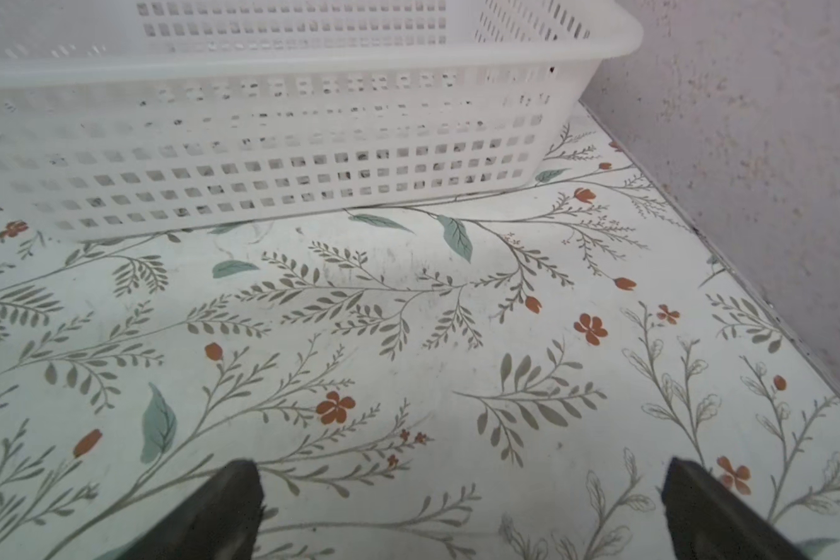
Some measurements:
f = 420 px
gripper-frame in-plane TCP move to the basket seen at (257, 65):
Left: 0.074 meters, up: 0.072 meters.
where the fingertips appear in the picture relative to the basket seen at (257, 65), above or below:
Below.
